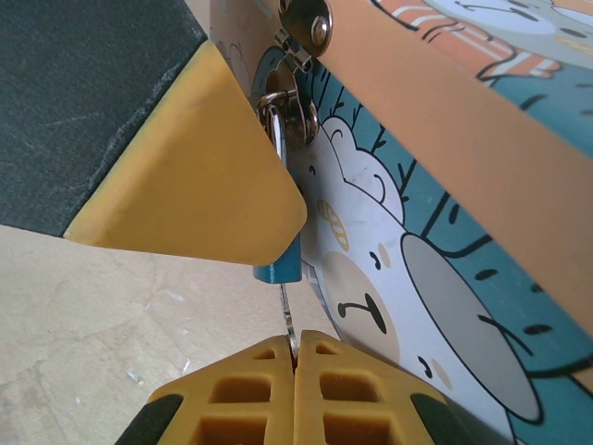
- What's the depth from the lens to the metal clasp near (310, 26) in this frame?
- roughly 72 mm
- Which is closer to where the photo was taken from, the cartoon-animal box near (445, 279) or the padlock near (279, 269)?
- the cartoon-animal box
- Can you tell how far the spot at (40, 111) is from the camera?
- roughly 50 mm
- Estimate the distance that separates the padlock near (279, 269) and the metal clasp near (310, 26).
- roughly 50 mm
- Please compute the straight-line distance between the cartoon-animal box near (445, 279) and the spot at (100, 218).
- roughly 53 mm
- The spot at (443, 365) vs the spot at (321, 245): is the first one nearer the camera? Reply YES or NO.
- YES
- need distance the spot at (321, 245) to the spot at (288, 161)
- roughly 24 mm
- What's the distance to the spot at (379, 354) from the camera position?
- roughly 80 mm
